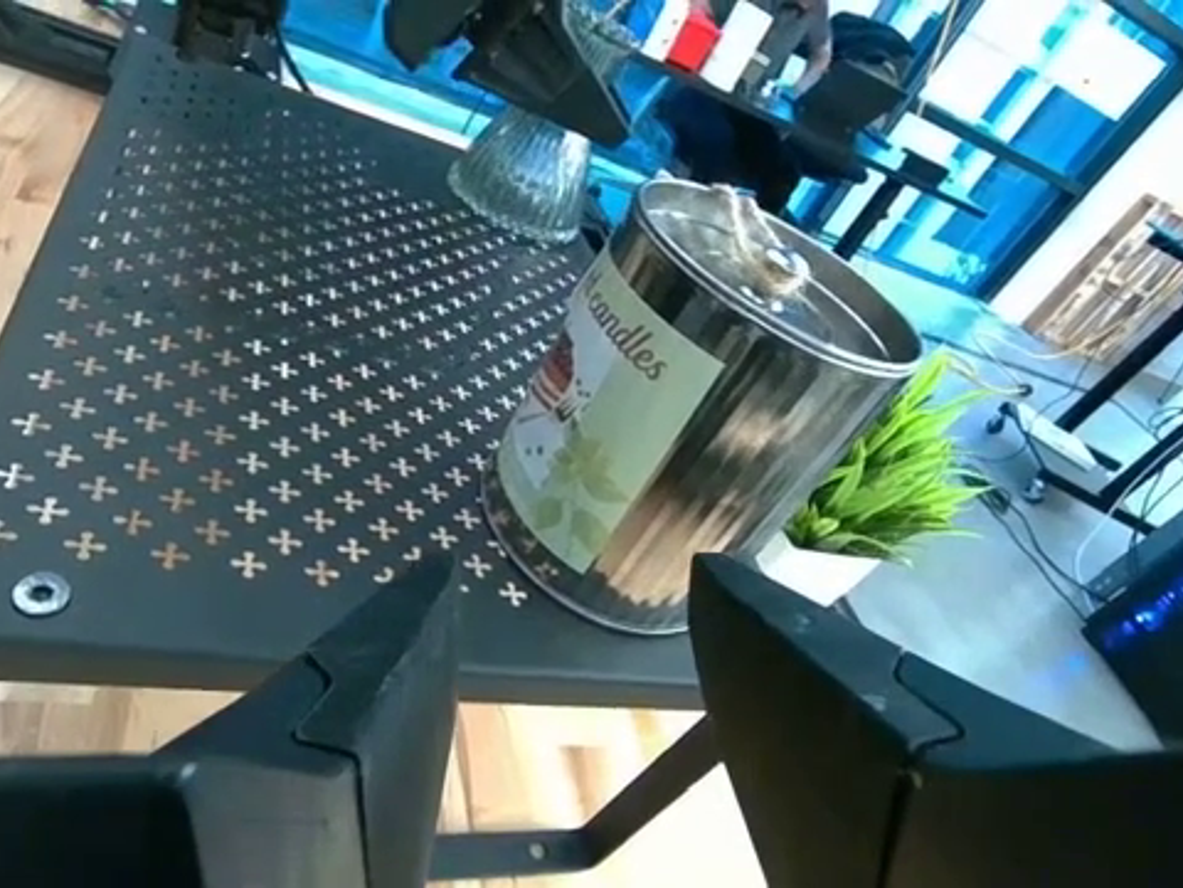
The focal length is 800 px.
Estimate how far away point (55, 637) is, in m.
0.145
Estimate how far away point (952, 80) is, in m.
3.577
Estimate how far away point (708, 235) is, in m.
0.181
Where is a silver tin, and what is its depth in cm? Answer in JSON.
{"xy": [819, 349], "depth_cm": 15.6}
